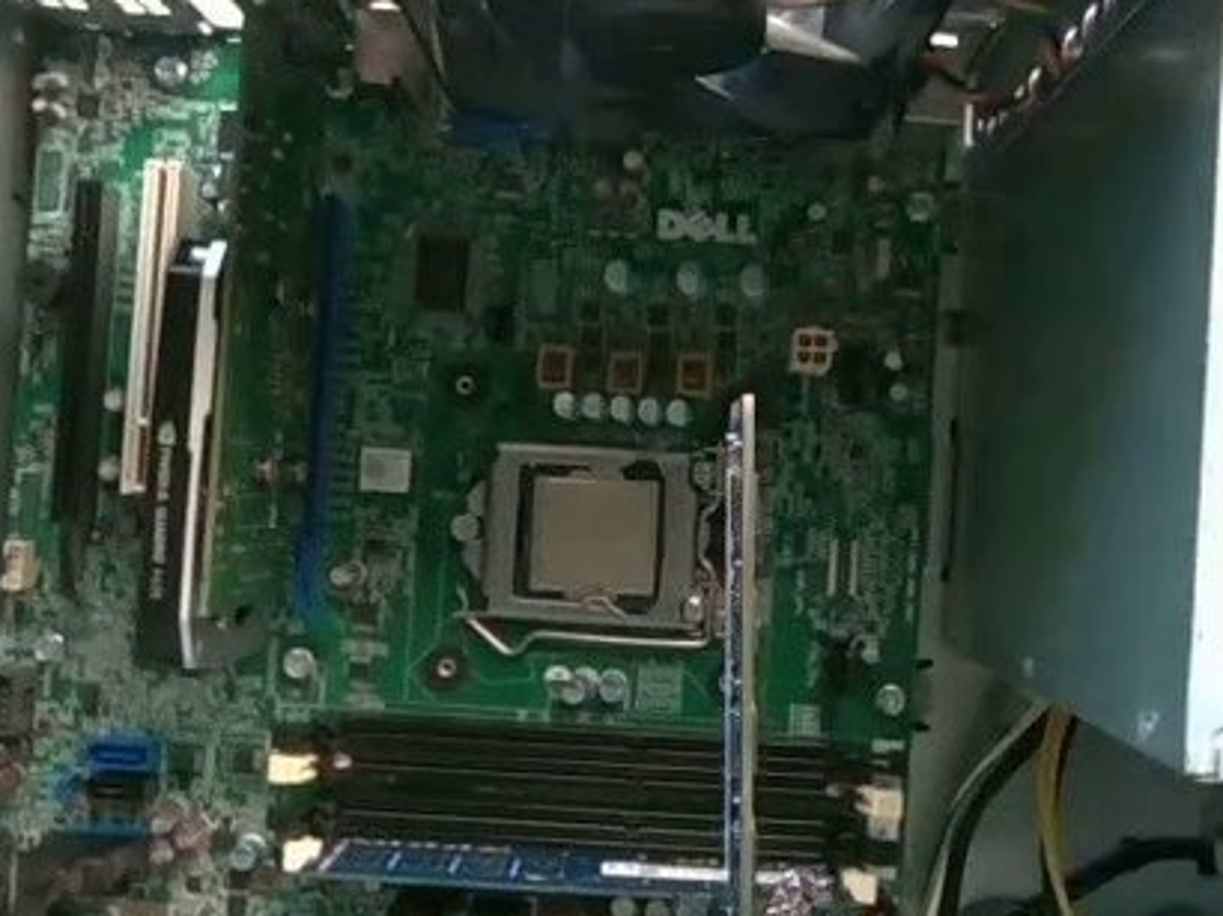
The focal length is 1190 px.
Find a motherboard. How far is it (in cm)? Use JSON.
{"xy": [362, 553], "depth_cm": 31.5}
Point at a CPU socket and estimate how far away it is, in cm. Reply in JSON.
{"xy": [589, 529], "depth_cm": 31.1}
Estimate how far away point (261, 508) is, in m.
0.270
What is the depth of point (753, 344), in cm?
31.8
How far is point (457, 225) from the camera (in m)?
0.317
